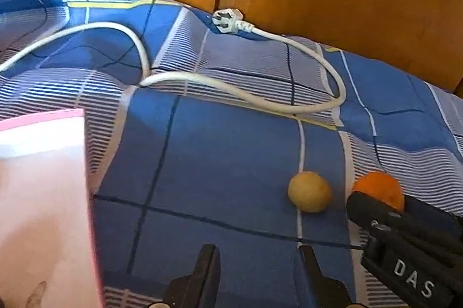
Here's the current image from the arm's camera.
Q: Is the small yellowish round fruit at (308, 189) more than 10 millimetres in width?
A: Yes
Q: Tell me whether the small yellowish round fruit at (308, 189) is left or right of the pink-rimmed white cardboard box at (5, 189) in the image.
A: Right
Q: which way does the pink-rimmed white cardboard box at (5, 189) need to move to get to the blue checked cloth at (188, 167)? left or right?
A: Right
